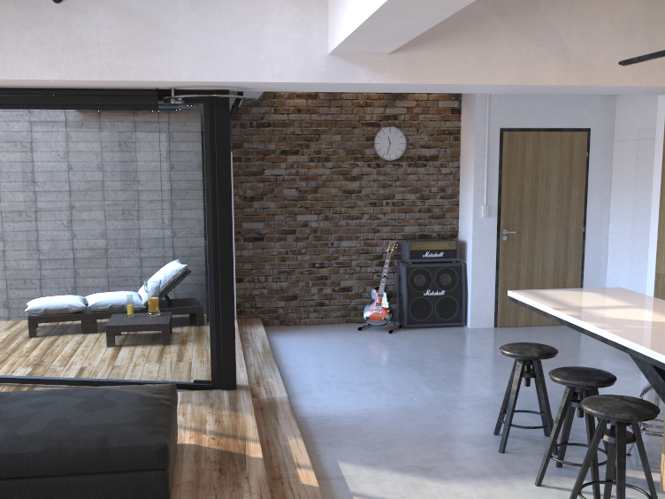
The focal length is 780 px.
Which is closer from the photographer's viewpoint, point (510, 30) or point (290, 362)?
point (510, 30)

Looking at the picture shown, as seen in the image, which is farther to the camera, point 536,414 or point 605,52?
point 536,414

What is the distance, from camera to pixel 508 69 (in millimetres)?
5006

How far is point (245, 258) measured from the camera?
8.47 metres

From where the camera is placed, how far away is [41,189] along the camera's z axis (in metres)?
5.52

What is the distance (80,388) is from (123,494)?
3.10ft

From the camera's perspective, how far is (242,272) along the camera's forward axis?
849cm

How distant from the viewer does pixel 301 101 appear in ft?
27.5

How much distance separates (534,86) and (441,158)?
3.57 meters

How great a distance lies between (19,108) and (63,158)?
0.55 metres

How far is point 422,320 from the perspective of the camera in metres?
8.47

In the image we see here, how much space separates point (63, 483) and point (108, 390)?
0.81 meters

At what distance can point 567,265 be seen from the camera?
8554mm

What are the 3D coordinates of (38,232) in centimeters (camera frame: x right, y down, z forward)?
(-208, -12, 556)

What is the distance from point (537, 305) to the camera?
487 cm

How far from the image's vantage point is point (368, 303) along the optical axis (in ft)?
27.7

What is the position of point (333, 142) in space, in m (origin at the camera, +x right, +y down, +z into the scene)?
(0.01, -1.14, 8.49)

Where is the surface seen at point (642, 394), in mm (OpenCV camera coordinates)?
(1876, 875, 4713)

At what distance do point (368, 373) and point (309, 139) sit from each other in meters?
2.93

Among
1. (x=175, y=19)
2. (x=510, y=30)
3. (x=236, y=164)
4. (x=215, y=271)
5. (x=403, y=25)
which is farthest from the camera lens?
(x=236, y=164)

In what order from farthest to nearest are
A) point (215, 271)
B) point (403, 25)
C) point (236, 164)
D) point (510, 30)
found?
point (236, 164) > point (215, 271) > point (510, 30) > point (403, 25)

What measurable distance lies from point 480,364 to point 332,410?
1852 mm
